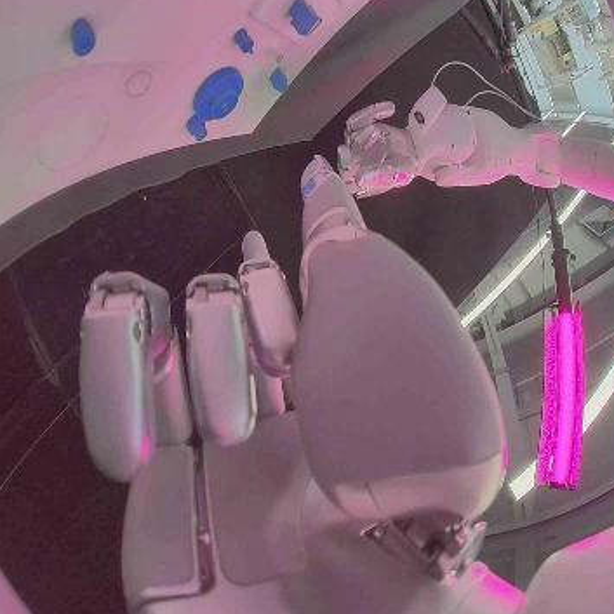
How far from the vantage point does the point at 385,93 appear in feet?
1.862

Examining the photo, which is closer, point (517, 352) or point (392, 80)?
point (392, 80)

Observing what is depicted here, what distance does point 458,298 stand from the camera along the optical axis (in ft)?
3.820

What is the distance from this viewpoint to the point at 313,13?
0.141 m

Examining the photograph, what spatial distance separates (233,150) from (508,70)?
0.811m

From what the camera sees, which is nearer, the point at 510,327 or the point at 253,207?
the point at 253,207

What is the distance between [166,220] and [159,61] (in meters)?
0.655

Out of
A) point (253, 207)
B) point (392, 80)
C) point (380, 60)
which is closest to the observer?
point (380, 60)

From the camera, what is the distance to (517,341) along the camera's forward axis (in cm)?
210.5

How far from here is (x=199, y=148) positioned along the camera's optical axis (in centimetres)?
29.1

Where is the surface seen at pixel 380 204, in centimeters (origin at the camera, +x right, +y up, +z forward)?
(31.7, 35.5, 94.1)

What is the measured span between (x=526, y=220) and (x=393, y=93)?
3.865 ft

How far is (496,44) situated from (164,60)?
2.886ft

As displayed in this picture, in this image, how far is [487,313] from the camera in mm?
2283

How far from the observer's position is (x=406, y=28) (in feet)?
1.059

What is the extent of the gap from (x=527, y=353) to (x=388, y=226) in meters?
2.484

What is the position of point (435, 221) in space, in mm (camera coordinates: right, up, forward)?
(622, 320, 988)

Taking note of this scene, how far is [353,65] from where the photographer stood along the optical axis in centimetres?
37.9

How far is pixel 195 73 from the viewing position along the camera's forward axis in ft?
0.533

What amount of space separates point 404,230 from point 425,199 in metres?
0.156

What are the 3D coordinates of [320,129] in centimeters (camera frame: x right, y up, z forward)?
(4.2, 48.1, 69.8)

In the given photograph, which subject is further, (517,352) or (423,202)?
(517,352)

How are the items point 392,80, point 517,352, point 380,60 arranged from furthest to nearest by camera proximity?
point 517,352, point 392,80, point 380,60
